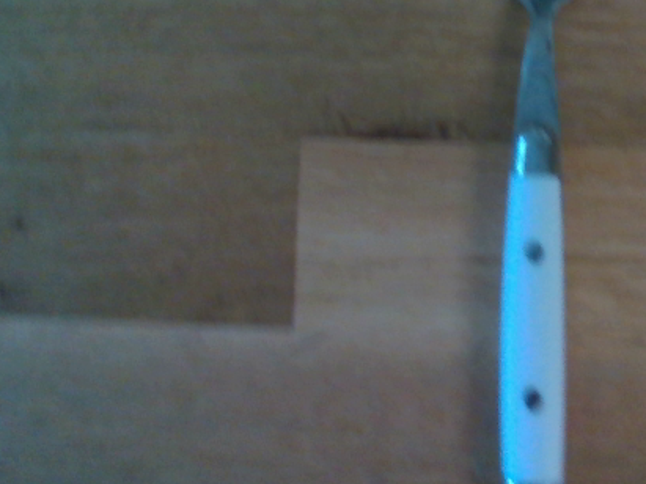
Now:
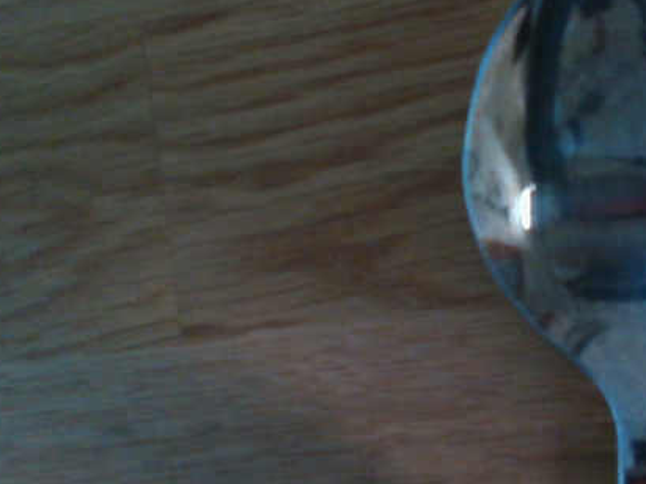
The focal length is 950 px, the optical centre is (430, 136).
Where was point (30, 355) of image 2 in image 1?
out of view
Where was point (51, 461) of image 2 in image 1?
[231, 9]
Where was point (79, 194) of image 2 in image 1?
out of view
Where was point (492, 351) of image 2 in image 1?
out of view
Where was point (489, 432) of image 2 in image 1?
[463, 30]
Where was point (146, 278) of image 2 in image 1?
out of view
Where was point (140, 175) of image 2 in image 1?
out of view
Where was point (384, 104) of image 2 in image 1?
out of view
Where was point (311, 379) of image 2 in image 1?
out of view
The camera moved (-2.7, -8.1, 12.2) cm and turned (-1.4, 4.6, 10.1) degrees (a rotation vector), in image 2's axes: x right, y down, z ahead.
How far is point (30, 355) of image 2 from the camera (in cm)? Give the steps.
Match in image 1: out of view, so can't triangulate
Depth by eye ≈ 15.0 cm
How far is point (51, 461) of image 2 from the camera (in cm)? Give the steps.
Match in image 1: (231, 9)
Lens distortion: small
Without the rotation = (231, 9) rotated by (1.4, -4.6, -10.1) degrees = (128, 27)
Shift in y = 27 − 461 = -434 px
Pixels from centre = 27 − 136 = -109 px
Depth = (focal length × move down − pixels from centre × move ahead) / shift = (950 × (-8.1) − (-109) × 12.2) / (-434) = (-7695 − (-1329.8)) / (-434) = -6365.2 / (-434) = 14.7 cm
